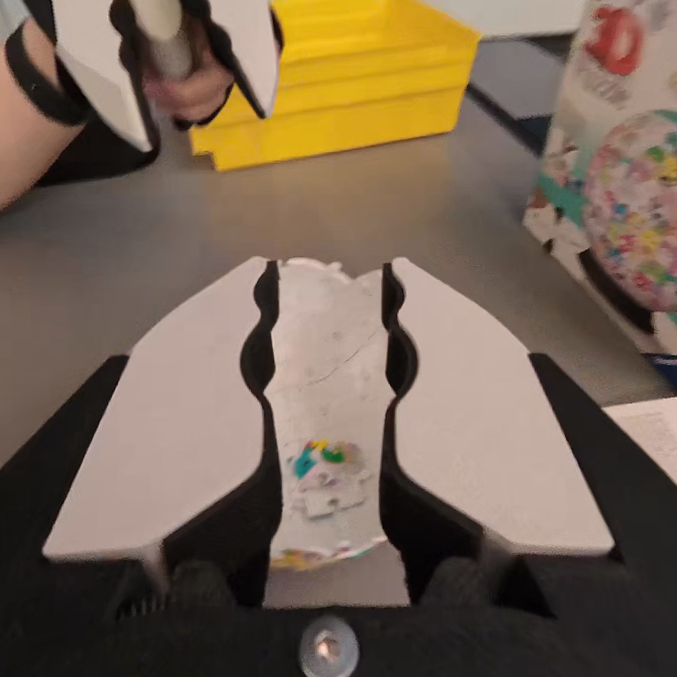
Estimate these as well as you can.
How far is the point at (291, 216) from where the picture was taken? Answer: 441 mm
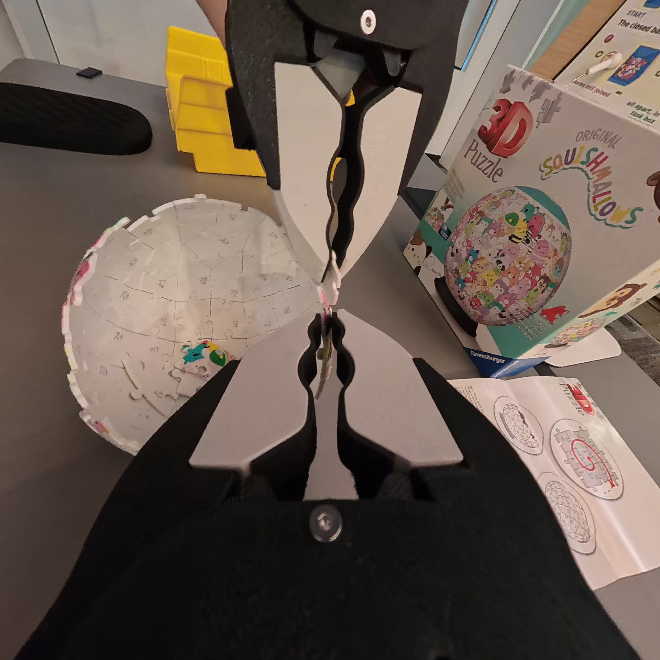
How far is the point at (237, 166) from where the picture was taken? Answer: 374 mm
